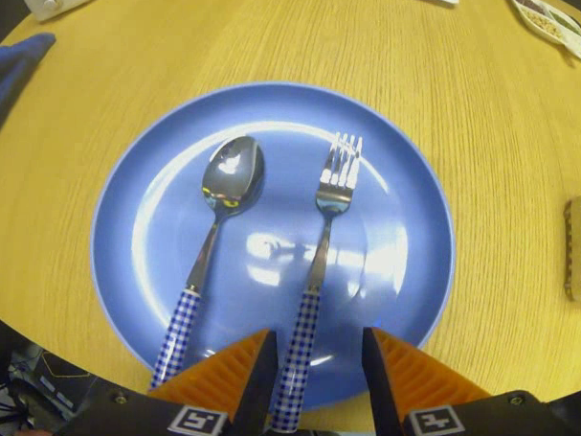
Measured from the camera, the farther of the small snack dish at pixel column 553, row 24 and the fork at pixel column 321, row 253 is the small snack dish.
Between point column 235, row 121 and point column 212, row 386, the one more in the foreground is point column 212, row 386.
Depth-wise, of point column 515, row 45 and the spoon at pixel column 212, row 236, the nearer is the spoon at pixel column 212, row 236.
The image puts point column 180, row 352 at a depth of 13cm.
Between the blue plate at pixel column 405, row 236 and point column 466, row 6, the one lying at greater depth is point column 466, row 6.
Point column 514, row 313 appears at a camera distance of 16cm.
